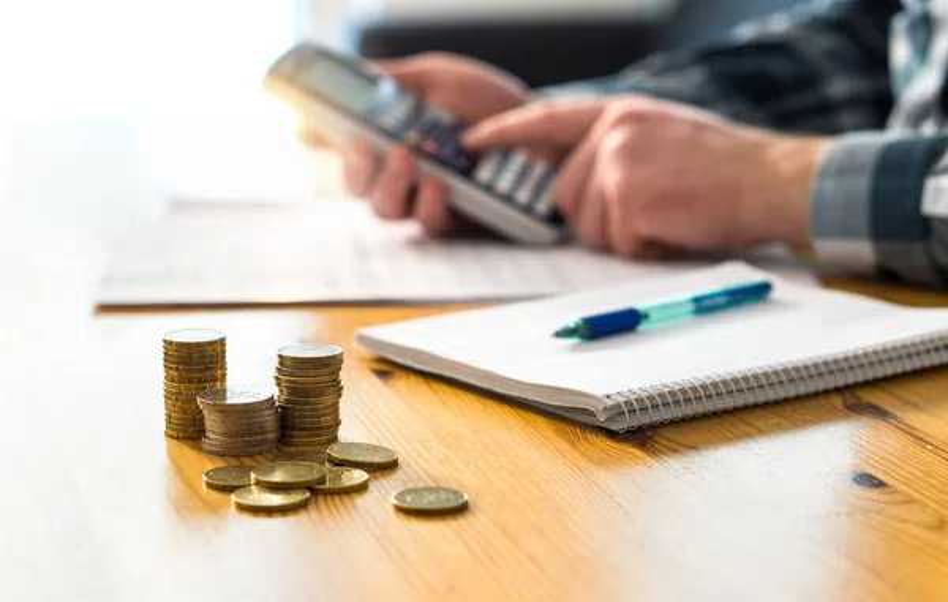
Estimate the physical length of the gold coin at (269, 500) from the picture. Measure in centimetres. Leave out the unit.
2.4
Looking at this photo, what's the depth of the white paper document? Measure in centimetres. Leave out the unit.
102.9
Guess how far the gold coin at (269, 500) is from the lens. Measure in centimetres. Leave out the unit.
67.0
Tell me the actual length of the calculator. Measure in centimetres. Leave out the unit.
16.9
Is the blue pen or the calculator the nearer one?
blue pen
Estimate the true distance between the gold coin at (269, 500) and the blue pen at (664, 312). Measure in centimetres. Leave out the unit.
22.6
